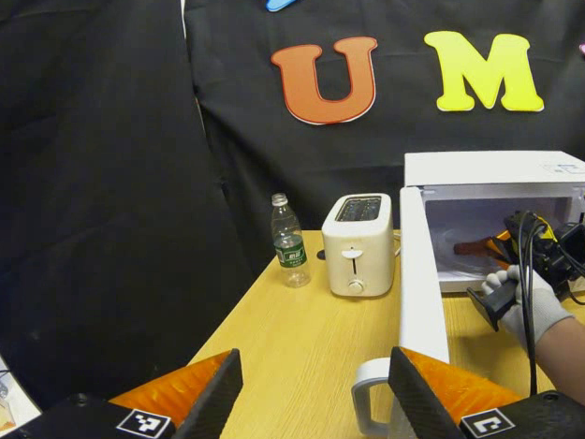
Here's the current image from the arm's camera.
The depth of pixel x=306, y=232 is 89.3 cm.
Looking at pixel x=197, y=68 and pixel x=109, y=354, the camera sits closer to pixel x=109, y=354.
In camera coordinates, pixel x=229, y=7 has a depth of 71.7 cm.
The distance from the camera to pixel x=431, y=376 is 9.9 cm.
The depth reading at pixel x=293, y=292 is 60.8 cm.
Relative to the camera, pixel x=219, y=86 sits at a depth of 80.6 cm.
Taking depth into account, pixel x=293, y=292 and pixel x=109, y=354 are 60.9 cm apart.
